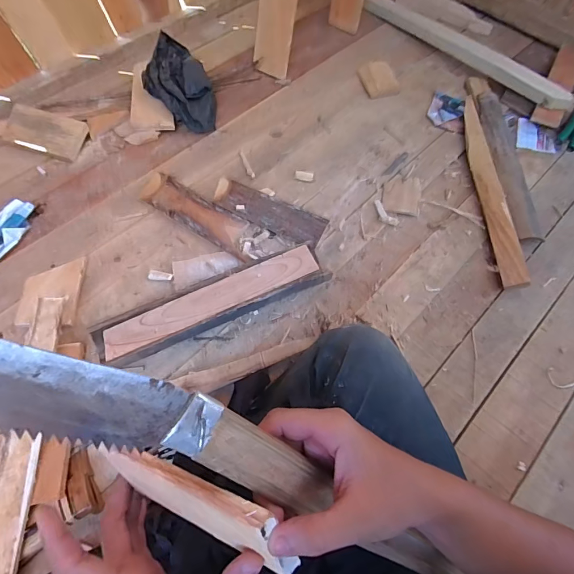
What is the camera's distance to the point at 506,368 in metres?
0.658

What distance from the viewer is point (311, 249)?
2.428 ft

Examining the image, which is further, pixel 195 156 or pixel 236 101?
pixel 236 101

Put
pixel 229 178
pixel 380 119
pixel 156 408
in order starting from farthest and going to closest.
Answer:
pixel 380 119, pixel 229 178, pixel 156 408

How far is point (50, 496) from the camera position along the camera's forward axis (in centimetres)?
56.6

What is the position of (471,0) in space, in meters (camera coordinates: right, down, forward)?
(0.622, -0.962, 1.236)

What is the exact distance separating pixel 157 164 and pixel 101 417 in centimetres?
81.3

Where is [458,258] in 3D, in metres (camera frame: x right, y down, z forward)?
(0.359, -0.058, 0.762)

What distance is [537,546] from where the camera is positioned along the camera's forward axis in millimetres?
252

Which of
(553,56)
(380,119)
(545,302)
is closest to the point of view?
(545,302)

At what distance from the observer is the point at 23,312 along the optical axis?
70.9 centimetres

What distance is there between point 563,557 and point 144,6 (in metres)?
1.384

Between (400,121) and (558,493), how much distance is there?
866 mm

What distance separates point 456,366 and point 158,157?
784mm

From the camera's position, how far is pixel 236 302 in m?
0.664

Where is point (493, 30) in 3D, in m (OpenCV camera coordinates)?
(0.700, -0.866, 1.237)

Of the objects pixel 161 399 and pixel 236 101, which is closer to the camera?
pixel 161 399

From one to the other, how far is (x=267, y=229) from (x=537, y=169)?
0.691m

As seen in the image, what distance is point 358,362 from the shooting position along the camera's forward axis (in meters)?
0.465

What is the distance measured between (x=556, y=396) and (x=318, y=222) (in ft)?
1.806

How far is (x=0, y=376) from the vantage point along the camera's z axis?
0.520 feet

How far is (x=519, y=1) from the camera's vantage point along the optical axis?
44.37 inches

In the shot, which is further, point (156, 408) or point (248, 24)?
point (248, 24)
